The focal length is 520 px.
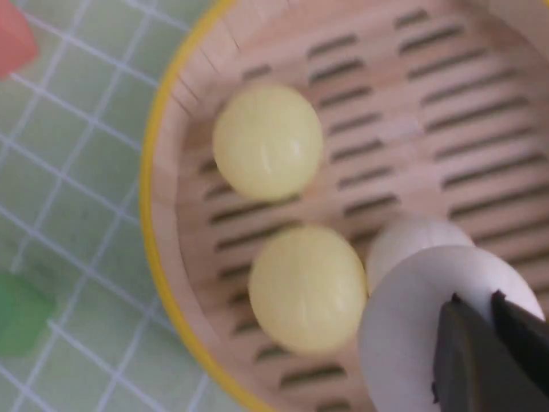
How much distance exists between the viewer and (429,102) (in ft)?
0.908

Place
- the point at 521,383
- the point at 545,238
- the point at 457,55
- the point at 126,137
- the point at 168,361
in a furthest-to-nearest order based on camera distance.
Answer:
the point at 126,137 > the point at 168,361 > the point at 457,55 > the point at 545,238 > the point at 521,383

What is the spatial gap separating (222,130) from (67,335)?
0.171 metres

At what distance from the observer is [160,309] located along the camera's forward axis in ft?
1.041

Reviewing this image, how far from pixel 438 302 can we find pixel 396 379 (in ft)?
0.067

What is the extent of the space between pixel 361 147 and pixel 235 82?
0.274 feet

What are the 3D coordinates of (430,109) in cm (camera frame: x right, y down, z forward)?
(8.2, -5.1, 27.5)

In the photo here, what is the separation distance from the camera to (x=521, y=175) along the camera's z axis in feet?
0.844

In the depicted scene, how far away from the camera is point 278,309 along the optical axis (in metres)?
0.241

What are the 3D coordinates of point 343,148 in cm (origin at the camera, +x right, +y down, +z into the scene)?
(3.7, -3.1, 28.0)

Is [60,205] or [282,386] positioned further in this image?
[60,205]

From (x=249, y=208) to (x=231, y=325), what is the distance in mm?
64

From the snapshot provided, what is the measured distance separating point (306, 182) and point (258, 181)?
2.4 centimetres

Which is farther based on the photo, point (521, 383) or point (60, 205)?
point (60, 205)

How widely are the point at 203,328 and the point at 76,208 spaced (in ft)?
0.474

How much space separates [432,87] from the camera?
0.909ft

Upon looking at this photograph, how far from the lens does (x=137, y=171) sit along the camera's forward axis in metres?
0.343

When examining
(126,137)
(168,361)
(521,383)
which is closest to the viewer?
(521,383)

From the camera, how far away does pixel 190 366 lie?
0.996 ft

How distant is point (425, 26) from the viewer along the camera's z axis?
283mm

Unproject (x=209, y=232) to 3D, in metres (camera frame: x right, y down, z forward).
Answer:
(-0.036, 0.014, 0.286)

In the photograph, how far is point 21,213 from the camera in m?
0.360
